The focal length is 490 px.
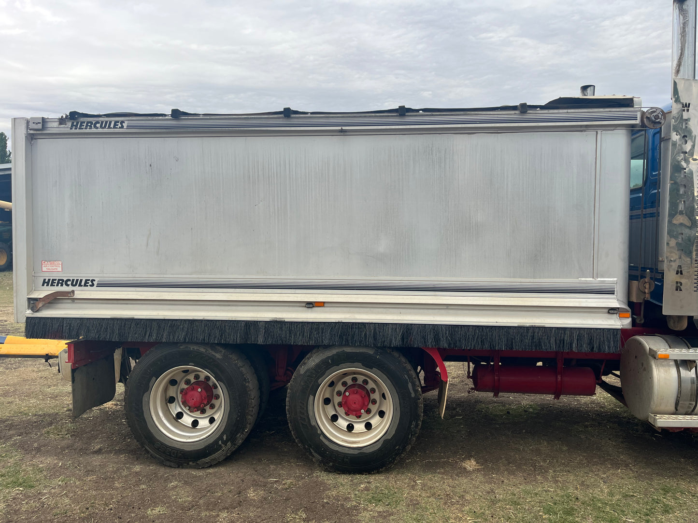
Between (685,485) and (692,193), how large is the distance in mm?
2371

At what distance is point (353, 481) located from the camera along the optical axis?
4.11 meters

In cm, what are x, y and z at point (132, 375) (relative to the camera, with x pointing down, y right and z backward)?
(102, -193, -439)

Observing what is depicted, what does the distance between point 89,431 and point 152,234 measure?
7.87 feet

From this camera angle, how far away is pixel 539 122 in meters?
4.03

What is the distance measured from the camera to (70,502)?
3779mm

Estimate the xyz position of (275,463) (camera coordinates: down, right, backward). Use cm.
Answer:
(182, -66, -443)

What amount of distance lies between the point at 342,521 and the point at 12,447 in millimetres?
3402

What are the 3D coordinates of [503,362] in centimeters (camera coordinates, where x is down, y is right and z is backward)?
(95, 145, -463)

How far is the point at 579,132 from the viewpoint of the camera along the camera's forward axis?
402 centimetres

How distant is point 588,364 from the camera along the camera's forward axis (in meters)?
4.65

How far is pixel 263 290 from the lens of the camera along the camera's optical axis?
4.25 metres

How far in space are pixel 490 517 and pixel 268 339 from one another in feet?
7.15

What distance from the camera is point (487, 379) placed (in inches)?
179

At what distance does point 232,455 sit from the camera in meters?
4.55

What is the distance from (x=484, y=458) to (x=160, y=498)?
2.80 m

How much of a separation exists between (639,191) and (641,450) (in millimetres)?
2456

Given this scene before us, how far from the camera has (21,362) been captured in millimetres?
7945
